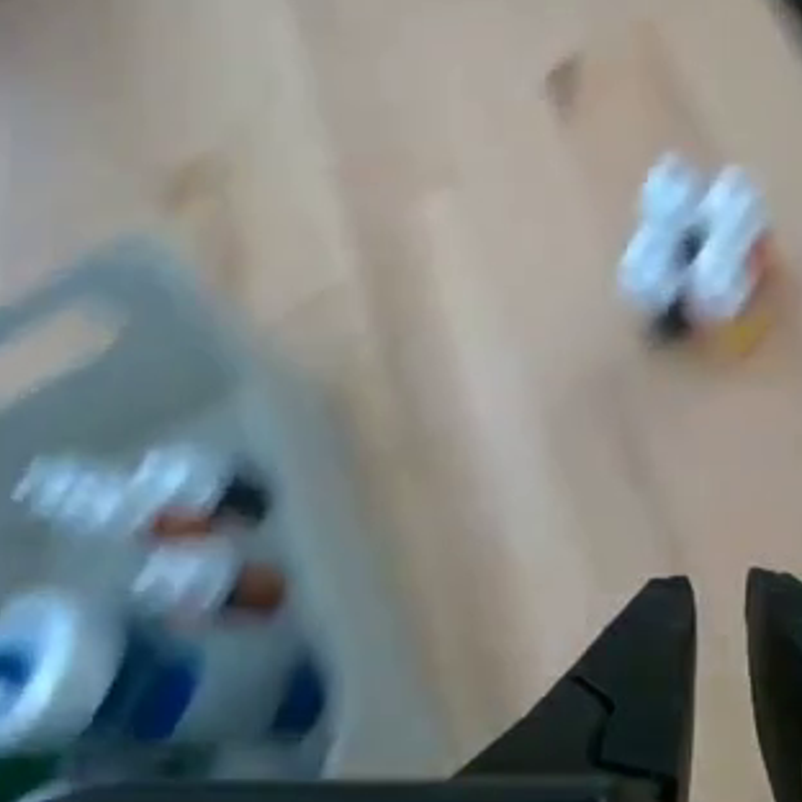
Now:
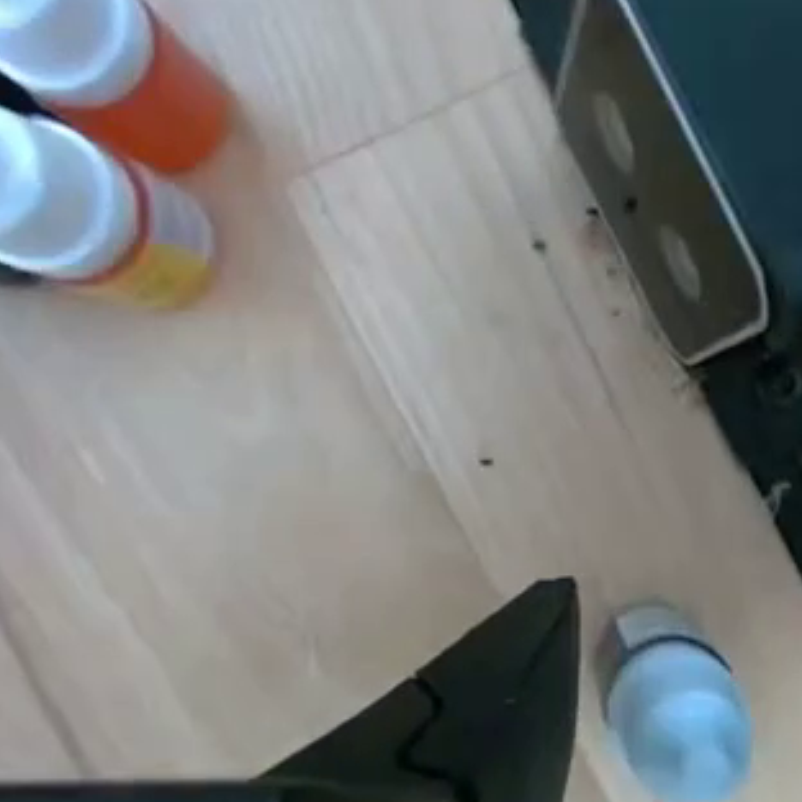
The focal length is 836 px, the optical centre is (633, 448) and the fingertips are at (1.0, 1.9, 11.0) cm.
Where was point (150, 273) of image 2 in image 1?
[741, 333]
